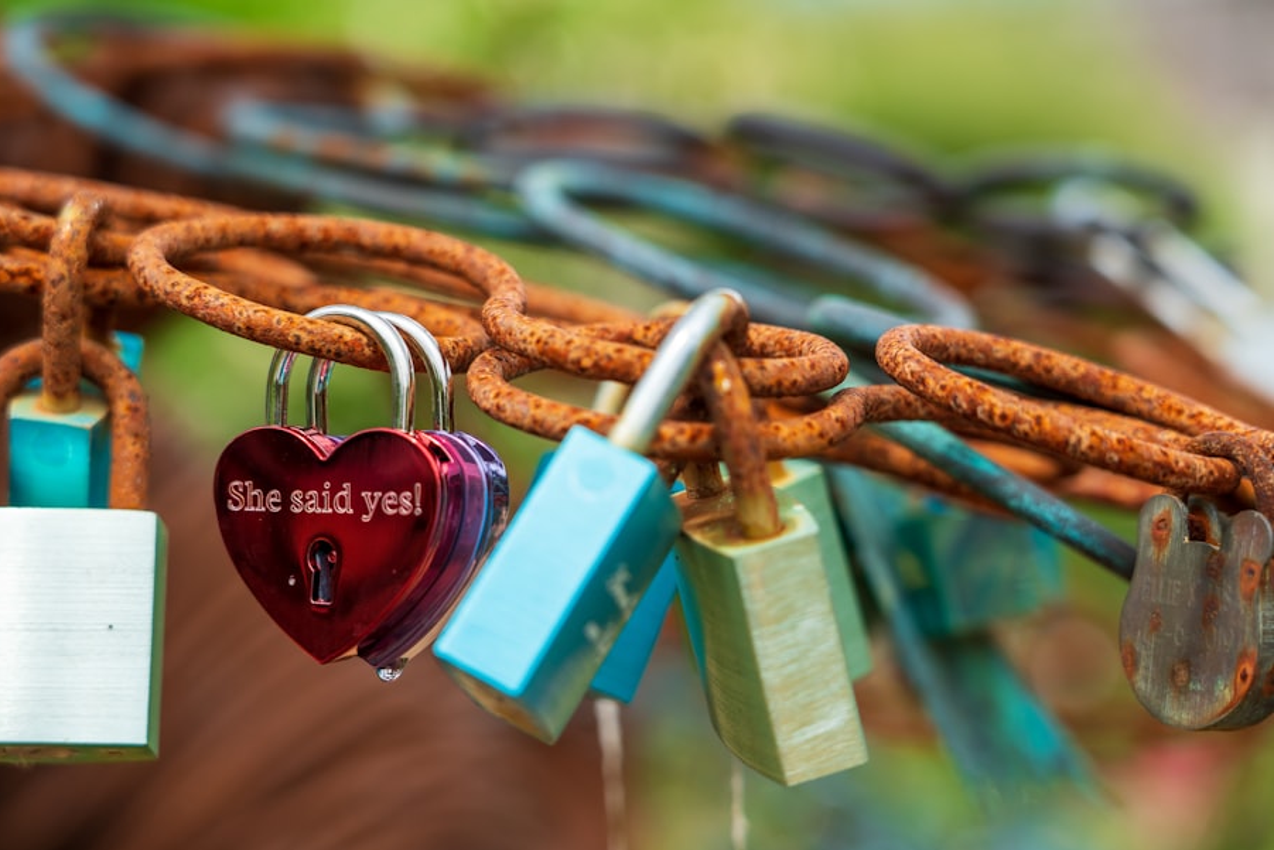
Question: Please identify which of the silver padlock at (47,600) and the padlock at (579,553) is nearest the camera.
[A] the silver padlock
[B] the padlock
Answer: B

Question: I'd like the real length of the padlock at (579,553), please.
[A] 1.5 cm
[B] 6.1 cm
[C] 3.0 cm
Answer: B

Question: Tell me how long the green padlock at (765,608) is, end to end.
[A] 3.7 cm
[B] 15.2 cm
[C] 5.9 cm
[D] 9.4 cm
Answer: C

